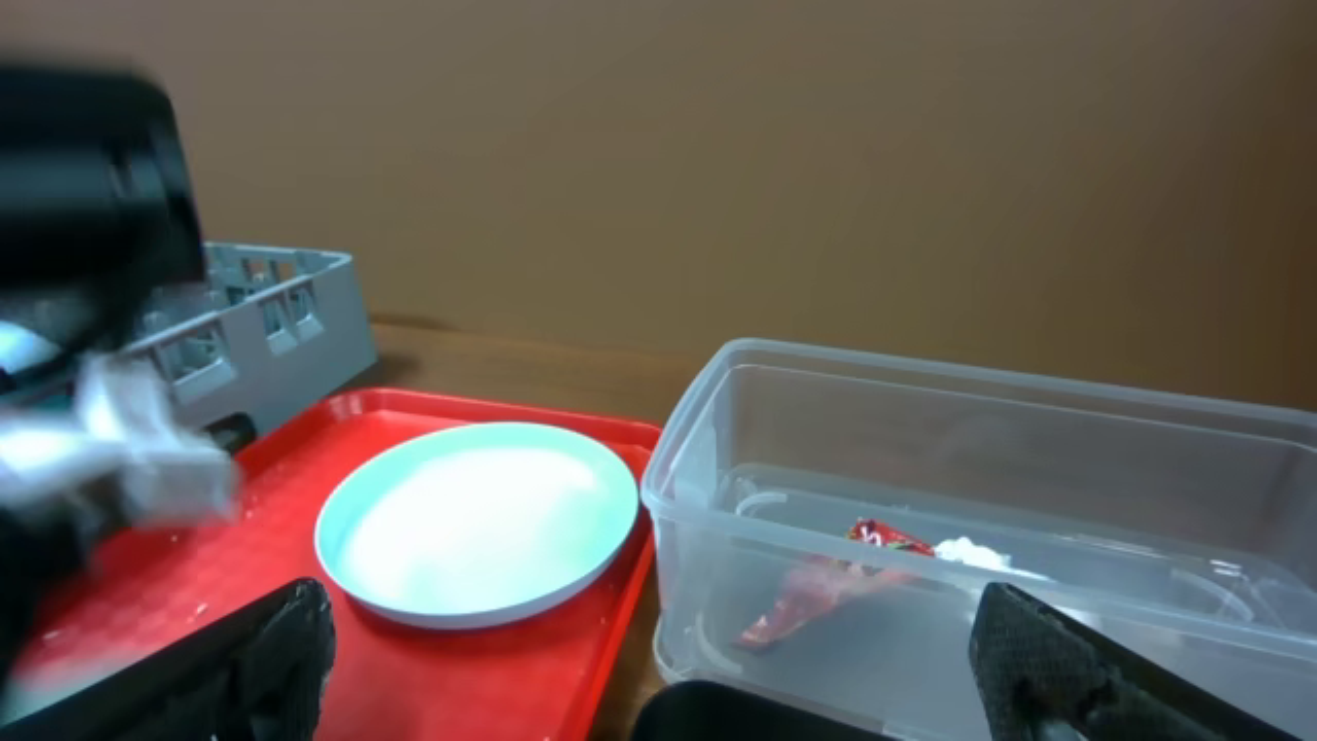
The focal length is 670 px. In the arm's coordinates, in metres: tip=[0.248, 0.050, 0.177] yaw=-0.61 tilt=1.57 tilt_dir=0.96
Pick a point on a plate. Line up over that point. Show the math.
Plate: at (478, 521)
Spot straight below the gripper: below the image
Offset right in the image ≈ -0.103 m
Offset up in the image ≈ 0.256 m
Image right, in the arm's axes = (cos(yaw), sin(yaw)) = (cos(-0.61), sin(-0.61)) = (0.820, -0.573)
Image up, in the arm's axes = (-sin(yaw), cos(yaw)) = (0.573, 0.820)
Move = offset right × image right + offset up × image up = -0.103 × (0.820, -0.573) + 0.256 × (0.573, 0.820) = (0.062, 0.269) m
Goal = tip + move = (0.248, 0.050) + (0.062, 0.269) = (0.310, 0.319) m
Length of the move = √(0.062² + 0.269²) = 0.276 m
Lined up already (within 0.02 m)? 0.276 ≥ 0.02, so no
